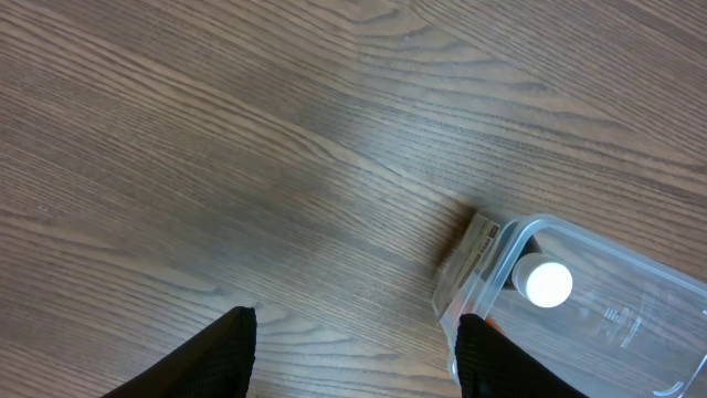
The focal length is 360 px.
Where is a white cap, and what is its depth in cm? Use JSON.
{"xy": [541, 276], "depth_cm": 21.8}
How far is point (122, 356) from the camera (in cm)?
32.9
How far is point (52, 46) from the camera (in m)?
0.283
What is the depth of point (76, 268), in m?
0.313
